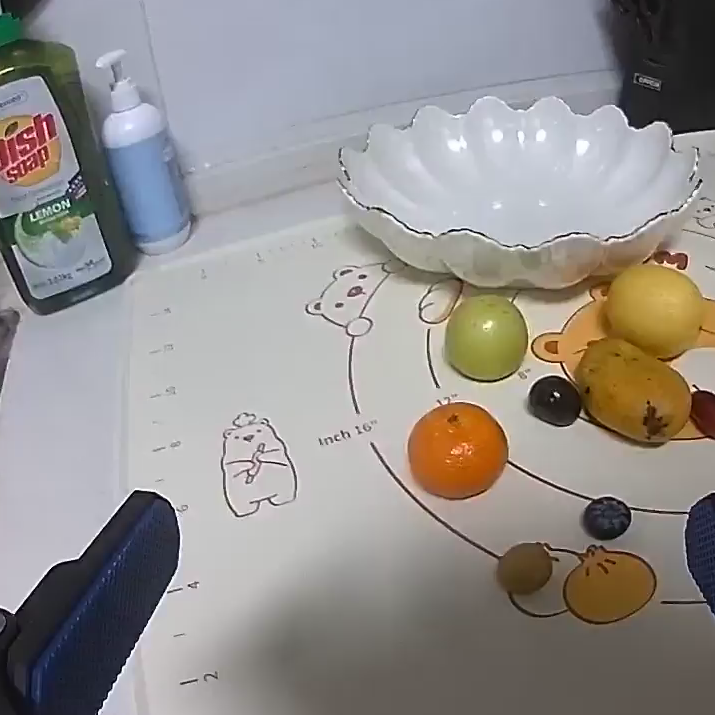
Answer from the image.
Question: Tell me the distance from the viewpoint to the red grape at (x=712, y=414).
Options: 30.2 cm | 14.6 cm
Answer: 30.2 cm

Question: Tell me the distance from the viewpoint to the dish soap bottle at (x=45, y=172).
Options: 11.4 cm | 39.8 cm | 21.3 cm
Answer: 39.8 cm

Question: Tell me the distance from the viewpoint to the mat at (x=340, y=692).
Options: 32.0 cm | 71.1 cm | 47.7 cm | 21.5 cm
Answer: 21.5 cm

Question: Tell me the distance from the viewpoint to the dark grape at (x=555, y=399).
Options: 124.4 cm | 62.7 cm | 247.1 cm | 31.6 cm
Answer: 31.6 cm

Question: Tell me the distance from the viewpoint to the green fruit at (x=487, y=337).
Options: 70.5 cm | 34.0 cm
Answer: 34.0 cm

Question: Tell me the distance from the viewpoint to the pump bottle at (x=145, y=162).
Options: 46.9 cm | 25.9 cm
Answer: 46.9 cm

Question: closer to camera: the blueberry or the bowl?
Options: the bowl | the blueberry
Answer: the blueberry

